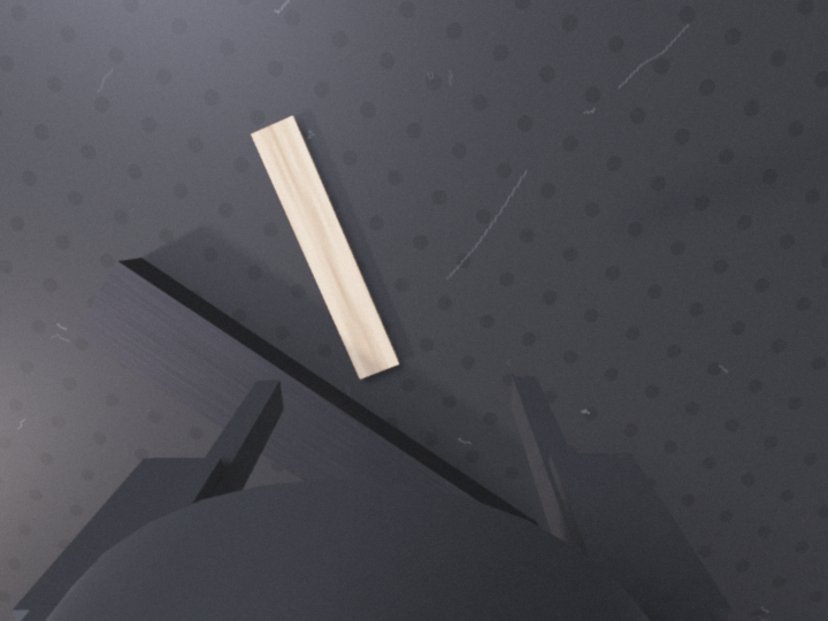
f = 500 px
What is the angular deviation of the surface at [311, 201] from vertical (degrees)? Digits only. 90
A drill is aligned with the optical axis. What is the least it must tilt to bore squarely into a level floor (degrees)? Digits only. 11
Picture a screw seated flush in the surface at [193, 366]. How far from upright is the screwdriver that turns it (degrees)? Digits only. 0
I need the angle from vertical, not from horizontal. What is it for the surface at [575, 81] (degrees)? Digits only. 90
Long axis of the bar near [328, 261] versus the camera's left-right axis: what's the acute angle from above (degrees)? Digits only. 68
